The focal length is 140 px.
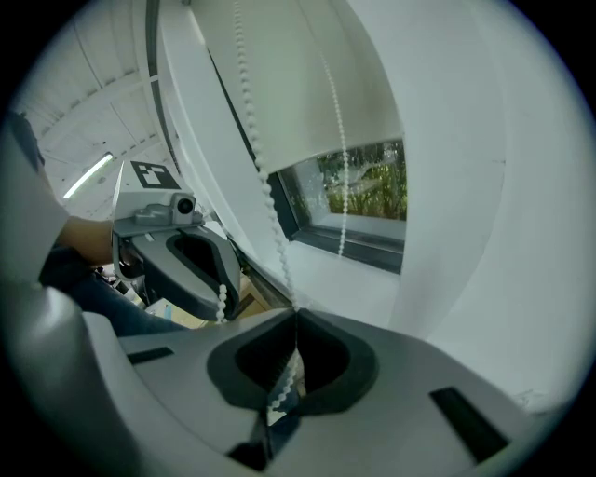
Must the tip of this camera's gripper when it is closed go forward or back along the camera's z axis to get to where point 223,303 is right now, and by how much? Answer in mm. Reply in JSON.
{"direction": "back", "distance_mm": 28}

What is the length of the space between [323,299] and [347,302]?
0.099m

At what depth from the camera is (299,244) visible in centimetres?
94.3

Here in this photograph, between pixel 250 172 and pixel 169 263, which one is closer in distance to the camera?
pixel 169 263

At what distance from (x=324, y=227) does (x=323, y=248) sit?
7.76 inches

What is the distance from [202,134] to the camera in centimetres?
51.8

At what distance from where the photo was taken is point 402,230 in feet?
1.888

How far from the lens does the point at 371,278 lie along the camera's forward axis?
0.538 m

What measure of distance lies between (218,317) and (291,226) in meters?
0.913

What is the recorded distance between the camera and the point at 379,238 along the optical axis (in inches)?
25.96

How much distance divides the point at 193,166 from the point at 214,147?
2.977 feet

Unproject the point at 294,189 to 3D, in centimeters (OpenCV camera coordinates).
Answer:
(-3.8, -34.6, 92.2)

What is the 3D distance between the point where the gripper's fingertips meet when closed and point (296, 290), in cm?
57.9

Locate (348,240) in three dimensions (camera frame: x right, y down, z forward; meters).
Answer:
(0.264, 0.002, 0.744)

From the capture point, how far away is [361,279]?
0.552 metres

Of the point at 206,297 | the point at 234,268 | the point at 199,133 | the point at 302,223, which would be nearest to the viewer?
the point at 206,297

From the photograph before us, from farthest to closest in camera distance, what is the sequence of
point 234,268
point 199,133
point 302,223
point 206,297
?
point 302,223 → point 199,133 → point 234,268 → point 206,297

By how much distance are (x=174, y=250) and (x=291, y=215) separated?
0.882m

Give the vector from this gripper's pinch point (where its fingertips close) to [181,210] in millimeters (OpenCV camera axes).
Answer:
(-117, -85, 12)

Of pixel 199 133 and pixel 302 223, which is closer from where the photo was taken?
pixel 199 133

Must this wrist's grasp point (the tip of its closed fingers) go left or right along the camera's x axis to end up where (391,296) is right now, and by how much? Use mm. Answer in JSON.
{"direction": "right", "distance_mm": 339}

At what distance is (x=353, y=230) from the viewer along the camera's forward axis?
0.801 m

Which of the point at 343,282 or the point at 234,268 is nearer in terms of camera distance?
the point at 234,268

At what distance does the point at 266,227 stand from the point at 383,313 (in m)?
0.743

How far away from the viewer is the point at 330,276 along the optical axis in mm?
633

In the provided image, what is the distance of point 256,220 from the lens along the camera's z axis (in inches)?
31.85

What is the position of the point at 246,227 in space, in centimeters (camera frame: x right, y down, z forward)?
(-31.3, -7.3, 78.0)
